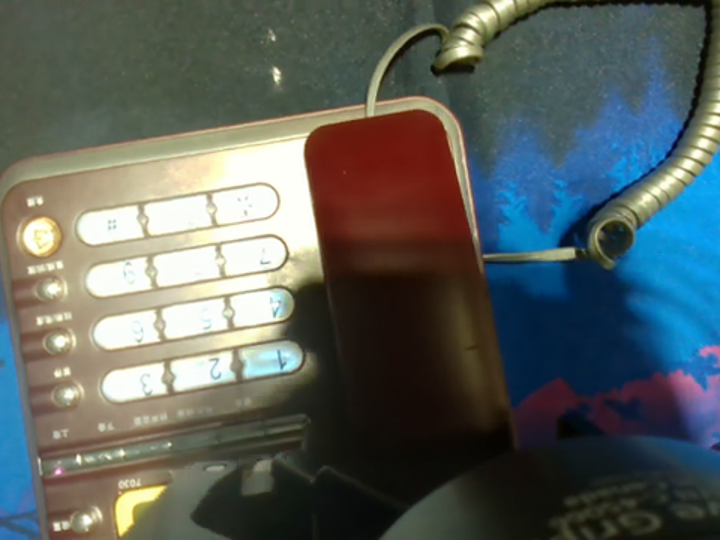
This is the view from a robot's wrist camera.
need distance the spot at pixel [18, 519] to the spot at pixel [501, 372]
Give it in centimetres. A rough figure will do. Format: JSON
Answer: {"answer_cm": 20}
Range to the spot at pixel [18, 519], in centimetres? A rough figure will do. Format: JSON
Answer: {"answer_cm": 27}
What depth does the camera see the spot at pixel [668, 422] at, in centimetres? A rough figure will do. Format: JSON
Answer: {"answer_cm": 29}
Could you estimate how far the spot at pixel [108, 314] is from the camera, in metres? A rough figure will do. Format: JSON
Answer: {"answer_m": 0.23}
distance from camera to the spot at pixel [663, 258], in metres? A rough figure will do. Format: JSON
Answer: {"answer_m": 0.28}
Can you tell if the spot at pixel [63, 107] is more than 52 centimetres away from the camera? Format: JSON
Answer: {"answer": false}
